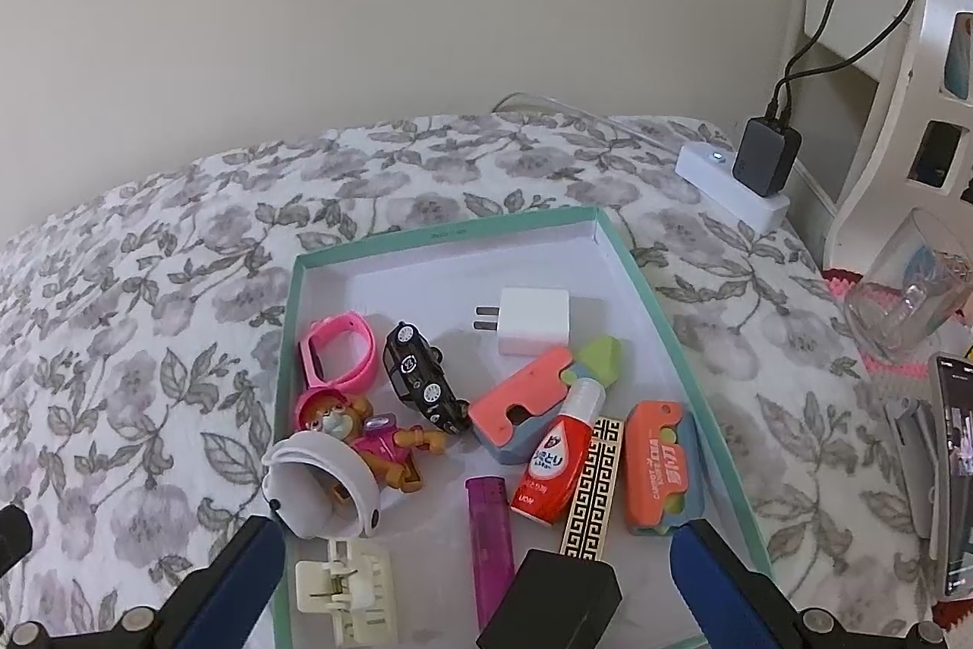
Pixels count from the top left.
Need the closer of the teal-rimmed shallow box seen at (429, 278) and the black toy car seen at (412, 363) to the camera.
The black toy car.

I'm about to grab the black toy car seen at (412, 363). How wide is it? No need to be exact.
3 cm.

Could you estimate how far the white charger seen at (530, 322) is from the camera? No need to be exact.
28 cm.

What's the length of the vector from the teal-rimmed shallow box seen at (429, 278) to the black toy car seen at (412, 363)? No need to be exact.
11 cm.

